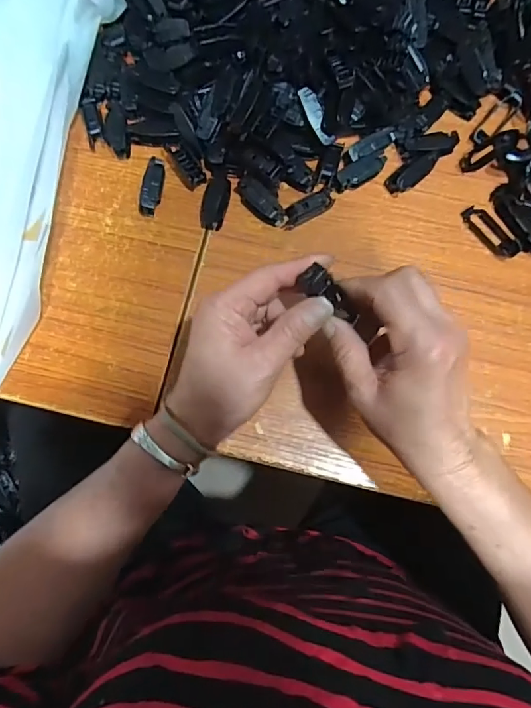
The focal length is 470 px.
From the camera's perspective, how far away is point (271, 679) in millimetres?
225

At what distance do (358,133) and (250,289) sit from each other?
228 millimetres

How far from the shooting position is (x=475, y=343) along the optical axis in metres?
0.40

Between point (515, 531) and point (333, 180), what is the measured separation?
0.30 m

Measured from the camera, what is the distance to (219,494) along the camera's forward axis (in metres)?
0.91

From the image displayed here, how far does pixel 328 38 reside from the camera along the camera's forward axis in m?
0.39

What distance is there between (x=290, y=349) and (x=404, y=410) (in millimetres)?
77

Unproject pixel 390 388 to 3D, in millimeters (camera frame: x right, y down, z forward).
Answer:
(74, 20, 281)

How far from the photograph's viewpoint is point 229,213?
16.33 inches

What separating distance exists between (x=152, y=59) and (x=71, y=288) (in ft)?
0.71

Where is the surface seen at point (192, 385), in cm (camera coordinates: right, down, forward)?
(-4.5, 1.9, 28.9)

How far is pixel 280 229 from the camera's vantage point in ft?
1.36

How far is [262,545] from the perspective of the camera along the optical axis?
0.43 meters

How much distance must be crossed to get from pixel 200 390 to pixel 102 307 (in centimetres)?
16.2

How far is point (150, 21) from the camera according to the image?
1.337 feet

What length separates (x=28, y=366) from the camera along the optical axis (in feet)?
1.27

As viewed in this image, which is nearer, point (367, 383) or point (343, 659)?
point (343, 659)

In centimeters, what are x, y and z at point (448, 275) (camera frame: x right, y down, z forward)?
(15.9, -6.8, 41.4)

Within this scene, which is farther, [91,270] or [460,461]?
[91,270]

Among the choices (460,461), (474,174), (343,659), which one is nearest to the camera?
(343,659)

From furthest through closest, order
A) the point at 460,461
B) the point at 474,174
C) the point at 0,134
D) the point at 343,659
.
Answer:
1. the point at 474,174
2. the point at 0,134
3. the point at 460,461
4. the point at 343,659

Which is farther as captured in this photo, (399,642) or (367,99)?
(367,99)

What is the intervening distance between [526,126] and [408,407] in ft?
1.04
